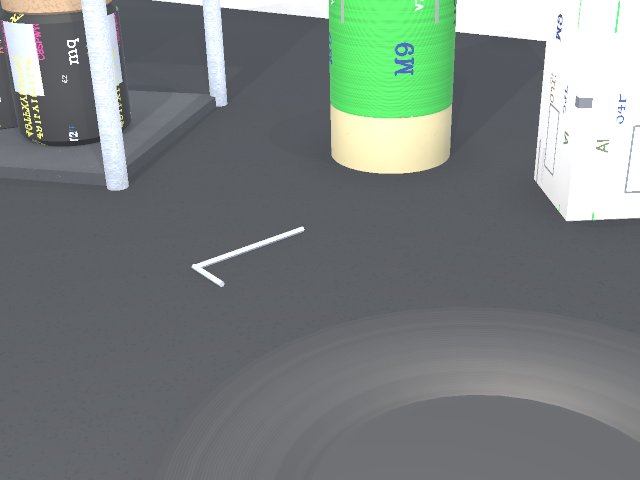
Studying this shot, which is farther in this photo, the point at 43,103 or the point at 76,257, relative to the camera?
the point at 43,103

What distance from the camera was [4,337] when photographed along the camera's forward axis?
41.3 centimetres

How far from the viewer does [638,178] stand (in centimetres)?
50.9

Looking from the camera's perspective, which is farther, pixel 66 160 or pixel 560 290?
pixel 66 160

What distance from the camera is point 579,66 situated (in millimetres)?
484

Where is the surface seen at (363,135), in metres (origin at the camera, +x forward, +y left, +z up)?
(0.593, -0.030, 0.072)

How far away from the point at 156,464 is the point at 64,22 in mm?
380

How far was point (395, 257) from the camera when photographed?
0.481m

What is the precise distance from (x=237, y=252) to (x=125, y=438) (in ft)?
0.542

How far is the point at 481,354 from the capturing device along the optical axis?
1.217 feet

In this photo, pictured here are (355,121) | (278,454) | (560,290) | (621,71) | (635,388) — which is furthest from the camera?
(355,121)

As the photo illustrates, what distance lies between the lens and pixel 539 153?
567 millimetres

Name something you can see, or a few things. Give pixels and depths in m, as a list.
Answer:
- hex key (238, 252): 0.487 m

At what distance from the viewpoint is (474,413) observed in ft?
1.129

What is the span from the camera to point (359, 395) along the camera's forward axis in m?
0.351

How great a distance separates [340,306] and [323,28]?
27.00 inches

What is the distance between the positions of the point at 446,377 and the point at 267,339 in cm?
9.0

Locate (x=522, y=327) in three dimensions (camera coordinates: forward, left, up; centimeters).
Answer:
(38.2, -9.0, -3.9)
